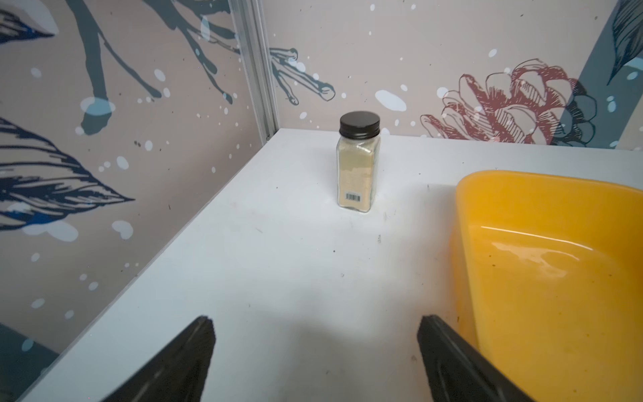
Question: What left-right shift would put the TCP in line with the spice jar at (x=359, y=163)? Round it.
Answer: My estimate is 4 cm right.

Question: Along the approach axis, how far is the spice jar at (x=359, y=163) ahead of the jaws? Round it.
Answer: Still 17 cm.

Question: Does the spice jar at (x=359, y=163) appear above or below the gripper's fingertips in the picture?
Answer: The spice jar at (x=359, y=163) appears above the gripper's fingertips in the picture.

